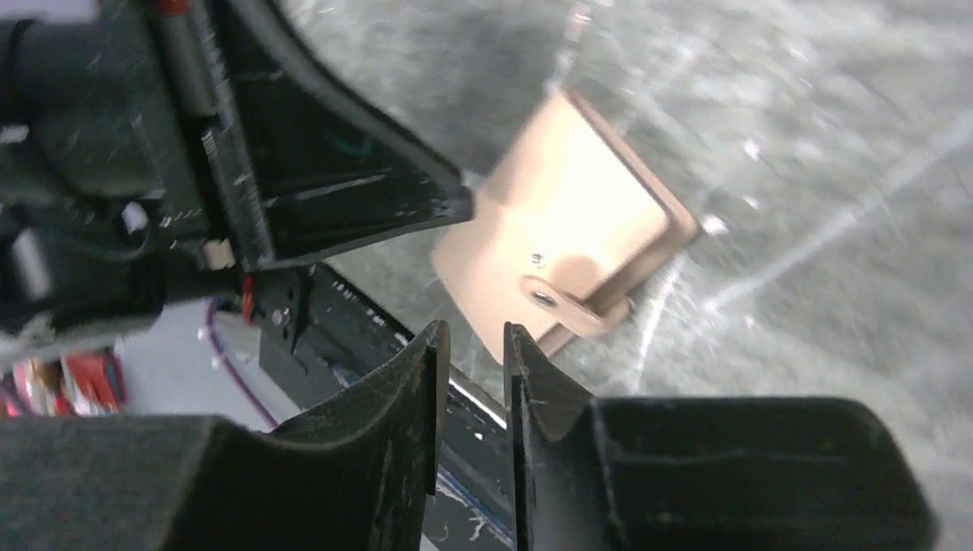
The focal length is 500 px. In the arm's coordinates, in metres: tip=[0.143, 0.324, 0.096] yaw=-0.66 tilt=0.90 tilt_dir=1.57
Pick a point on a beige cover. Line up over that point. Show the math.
Beige cover: at (578, 224)
Where the gripper would land: (580, 293)
Gap right in the picture ≈ -0.004 m
Gap up in the picture ≈ 0.028 m
Picture right, in the arm's axes = (cos(yaw), sin(yaw)) = (cos(-0.66), sin(-0.66)) = (0.790, -0.613)
Picture up, in the arm's axes = (-sin(yaw), cos(yaw)) = (0.613, 0.790)
Move = gap right × picture right + gap up × picture up = -0.004 × (0.790, -0.613) + 0.028 × (0.613, 0.790) = (0.014, 0.025) m
Goal = tip + move = (0.143, 0.324) + (0.014, 0.025) = (0.157, 0.349) m
Length of the move = √(0.014² + 0.025²) = 0.029 m
Already lined up (within 0.02 m)? 0.029 ≥ 0.02, so no
